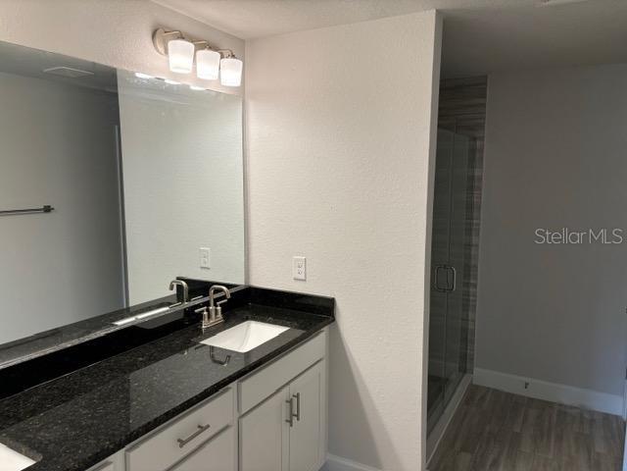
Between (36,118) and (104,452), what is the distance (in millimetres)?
1158

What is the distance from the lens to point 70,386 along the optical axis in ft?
5.51

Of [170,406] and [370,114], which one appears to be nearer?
[170,406]

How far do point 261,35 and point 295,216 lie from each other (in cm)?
95

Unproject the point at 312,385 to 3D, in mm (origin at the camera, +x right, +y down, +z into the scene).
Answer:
(-7, 728, 2346)

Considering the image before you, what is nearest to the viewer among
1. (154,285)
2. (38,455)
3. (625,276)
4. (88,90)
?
(38,455)

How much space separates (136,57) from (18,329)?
116 cm

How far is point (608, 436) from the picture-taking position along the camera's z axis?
301 cm

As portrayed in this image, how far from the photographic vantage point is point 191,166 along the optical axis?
2.48 m

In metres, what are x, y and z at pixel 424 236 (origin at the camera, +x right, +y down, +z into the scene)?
(0.51, 0.01, 2.22)

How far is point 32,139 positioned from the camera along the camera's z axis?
5.57 feet

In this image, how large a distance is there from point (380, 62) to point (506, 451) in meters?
2.33

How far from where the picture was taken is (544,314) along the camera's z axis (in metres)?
3.48

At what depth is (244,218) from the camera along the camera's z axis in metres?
2.68

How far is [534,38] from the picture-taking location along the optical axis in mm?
2527

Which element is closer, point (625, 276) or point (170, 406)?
point (170, 406)

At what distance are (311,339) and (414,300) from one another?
20.8 inches

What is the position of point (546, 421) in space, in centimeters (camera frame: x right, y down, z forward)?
(154, 123, 319)

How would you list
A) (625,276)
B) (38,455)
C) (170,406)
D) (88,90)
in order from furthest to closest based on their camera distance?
(625,276) → (88,90) → (170,406) → (38,455)

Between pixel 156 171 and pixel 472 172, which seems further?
pixel 472 172

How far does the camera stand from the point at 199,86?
2.38 metres

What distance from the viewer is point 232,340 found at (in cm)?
233

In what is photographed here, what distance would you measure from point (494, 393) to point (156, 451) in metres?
2.85
